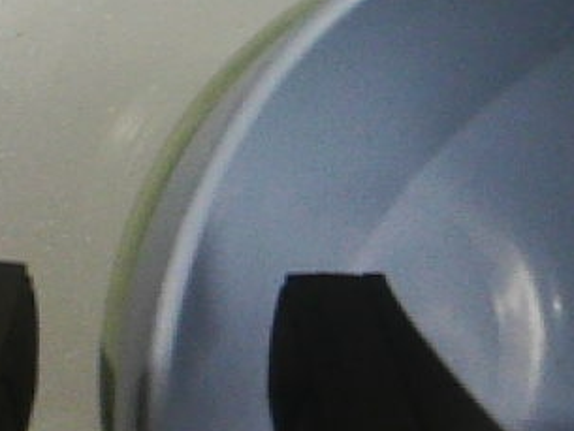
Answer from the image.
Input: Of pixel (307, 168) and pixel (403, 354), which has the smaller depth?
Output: pixel (403, 354)
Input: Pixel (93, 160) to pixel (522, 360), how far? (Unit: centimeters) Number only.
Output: 9.1
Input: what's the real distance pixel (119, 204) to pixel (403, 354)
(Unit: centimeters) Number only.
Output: 9.6
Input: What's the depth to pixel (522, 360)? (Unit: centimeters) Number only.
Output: 18.9
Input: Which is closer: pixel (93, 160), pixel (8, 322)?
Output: pixel (8, 322)
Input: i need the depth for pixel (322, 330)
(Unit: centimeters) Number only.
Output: 10.5
